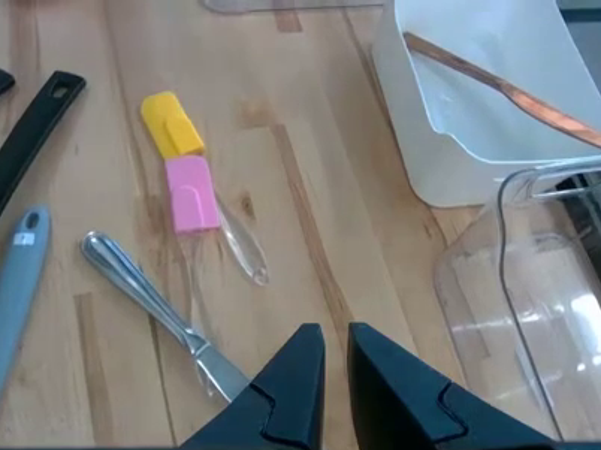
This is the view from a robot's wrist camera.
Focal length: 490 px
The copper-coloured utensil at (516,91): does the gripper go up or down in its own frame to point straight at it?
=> In gripper coordinates, the vertical direction toward the copper-coloured utensil at (516,91) is up.
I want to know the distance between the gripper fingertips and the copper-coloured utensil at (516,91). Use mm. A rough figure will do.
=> The gap from the gripper tips to the copper-coloured utensil at (516,91) is around 362 millimetres.
